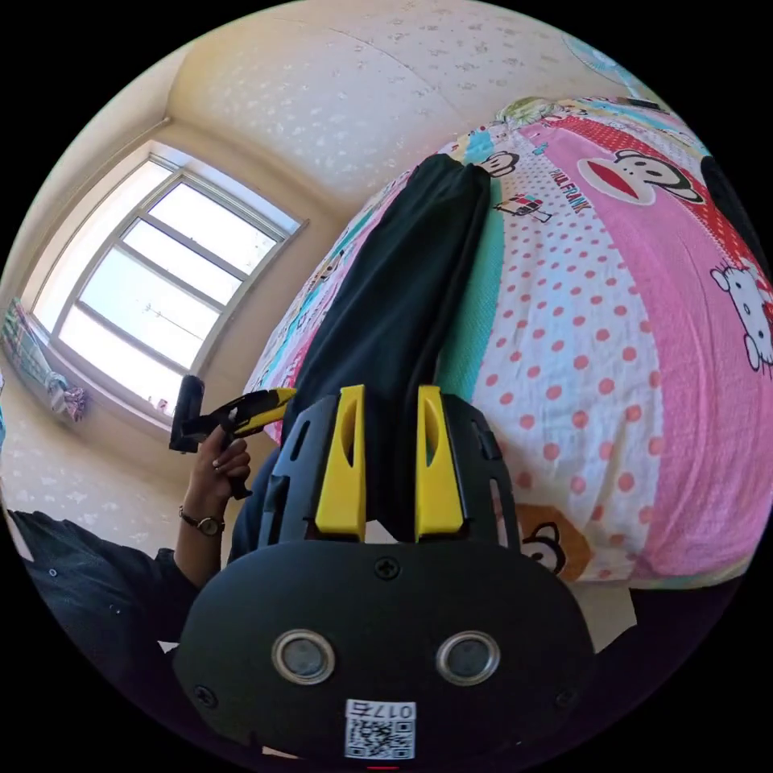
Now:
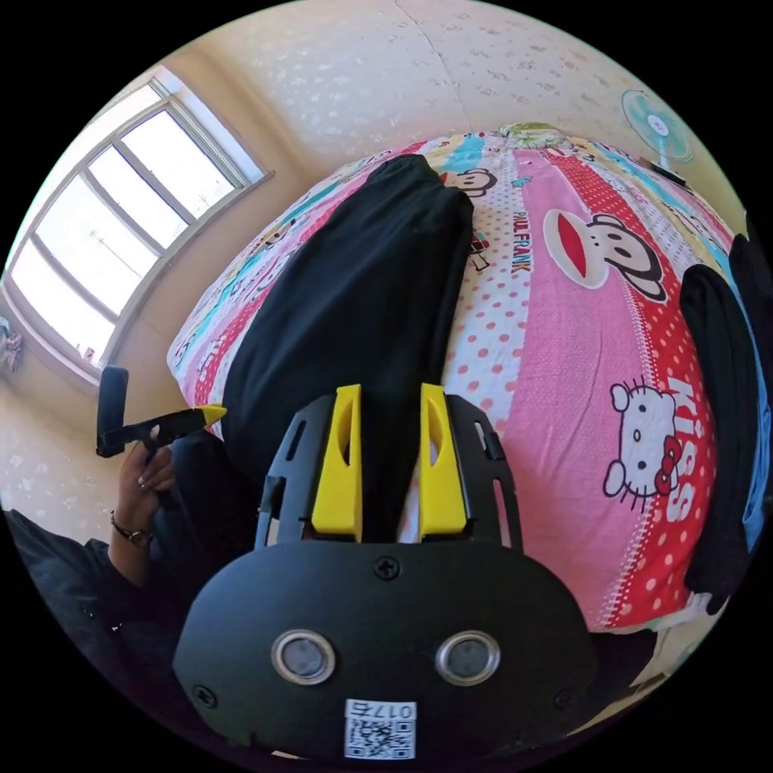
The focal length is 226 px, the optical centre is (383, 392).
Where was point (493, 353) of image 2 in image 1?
[600, 272]
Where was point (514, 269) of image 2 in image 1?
[576, 210]
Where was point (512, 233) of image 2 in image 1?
[557, 187]
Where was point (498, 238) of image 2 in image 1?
[547, 194]
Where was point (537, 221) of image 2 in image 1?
[573, 171]
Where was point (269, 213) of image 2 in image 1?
[315, 258]
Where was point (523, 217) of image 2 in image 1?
[559, 172]
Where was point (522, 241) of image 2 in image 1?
[570, 190]
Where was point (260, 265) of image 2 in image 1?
[321, 296]
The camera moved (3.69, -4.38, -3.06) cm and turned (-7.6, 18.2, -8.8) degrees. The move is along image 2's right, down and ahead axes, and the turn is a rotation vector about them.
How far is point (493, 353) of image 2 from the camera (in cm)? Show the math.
Same point in image 1: (600, 272)
Lens distortion: too large to triangulate
Depth by eye ≈ 15.9 cm
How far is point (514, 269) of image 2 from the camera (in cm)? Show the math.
Same point in image 1: (576, 210)
Lens distortion: too large to triangulate
Depth by eye ≈ 19.5 cm
